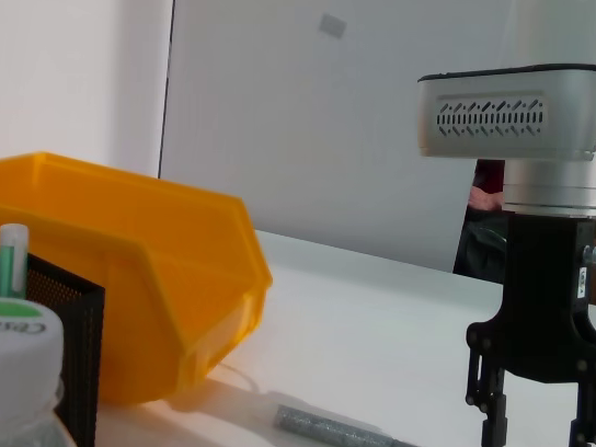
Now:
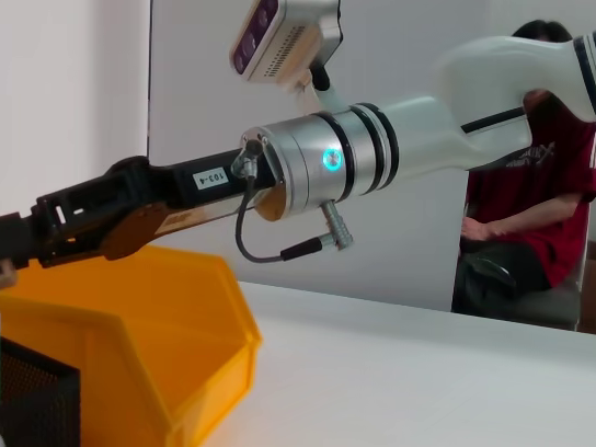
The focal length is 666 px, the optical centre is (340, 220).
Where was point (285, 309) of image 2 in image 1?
[292, 257]
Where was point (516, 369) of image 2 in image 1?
hidden
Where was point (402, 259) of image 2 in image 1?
[410, 218]
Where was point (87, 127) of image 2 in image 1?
[110, 63]
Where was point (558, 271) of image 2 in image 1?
hidden
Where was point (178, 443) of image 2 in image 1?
[190, 366]
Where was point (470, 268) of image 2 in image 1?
[472, 237]
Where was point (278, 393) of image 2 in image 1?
[283, 334]
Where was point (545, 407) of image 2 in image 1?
hidden
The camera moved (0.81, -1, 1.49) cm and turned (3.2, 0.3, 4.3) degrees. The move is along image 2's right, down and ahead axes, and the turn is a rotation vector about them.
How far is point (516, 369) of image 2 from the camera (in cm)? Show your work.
Same point in image 1: hidden, so can't triangulate
Depth by eye ~ 65.4 cm
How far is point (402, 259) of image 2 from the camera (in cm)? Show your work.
Same point in image 1: (410, 218)
Lens distortion: small
With the camera's turn undone = (410, 218) rotated by (-3.2, -0.3, -4.3) degrees = (408, 250)
Parallax in y = 250 - 259 = -9 px, too small to triangulate
Depth by eye ~ 81.9 cm
